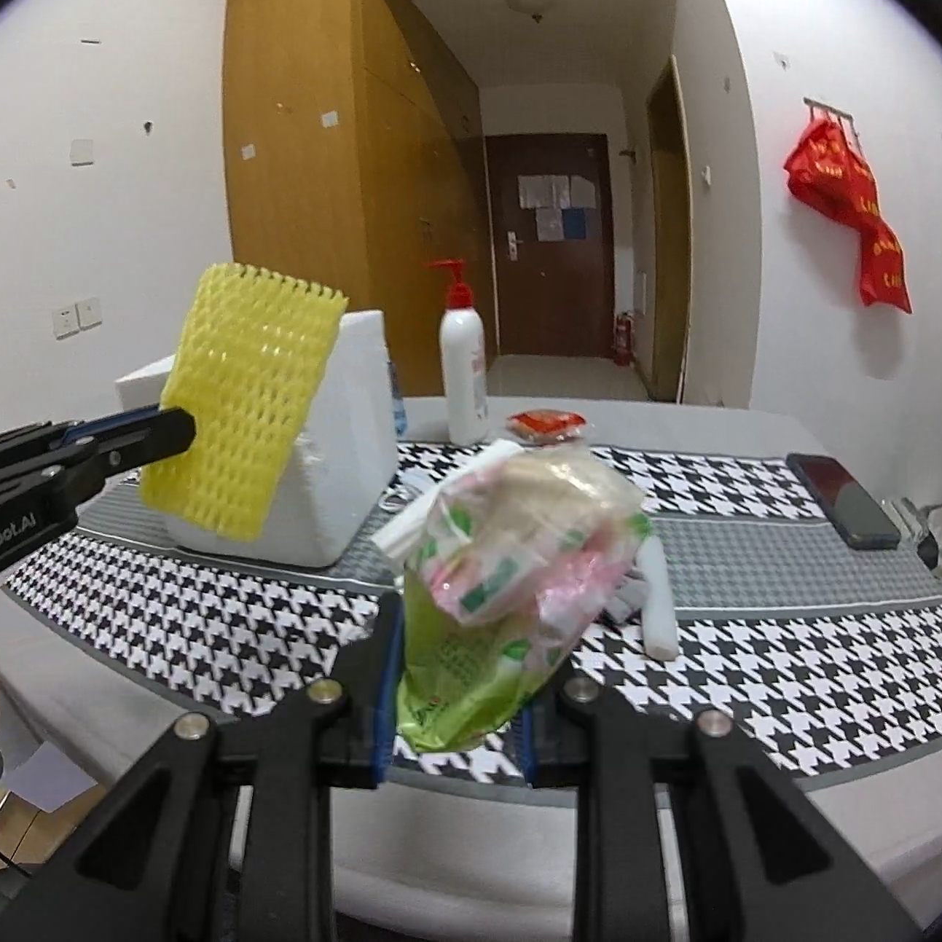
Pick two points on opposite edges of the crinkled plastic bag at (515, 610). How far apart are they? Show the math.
Real size ≈ 3.2 cm
Opposite edges: (420, 541), (570, 650)
Apparent size = sqrt((570 - 420)^2 + (650 - 541)^2) = 185 px
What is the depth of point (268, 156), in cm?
119.7
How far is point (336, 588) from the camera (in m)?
0.30
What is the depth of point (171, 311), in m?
1.20
